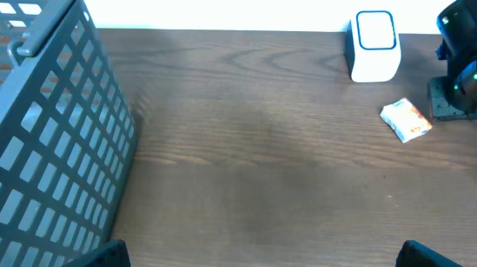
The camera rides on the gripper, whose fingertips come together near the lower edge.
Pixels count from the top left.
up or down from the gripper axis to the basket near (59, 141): down
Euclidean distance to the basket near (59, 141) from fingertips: 26.8 centimetres
